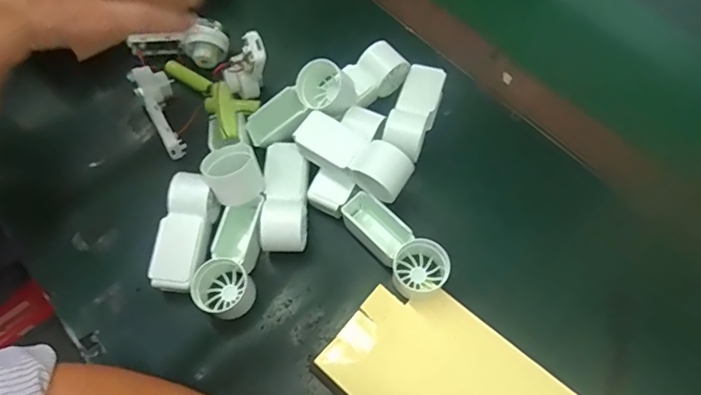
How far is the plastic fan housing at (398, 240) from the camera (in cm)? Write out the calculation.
Edges: (358, 192), (437, 290)
Actual size ~ 9.7 cm
Size in pixels = sqrt((437 - 358)**2 + (290 - 192)**2) = 126 px
Focal length ~ 490 px
Depth = focal length * actual size / size in pixels = 490 * 9.7 / 126 = 37.7 cm
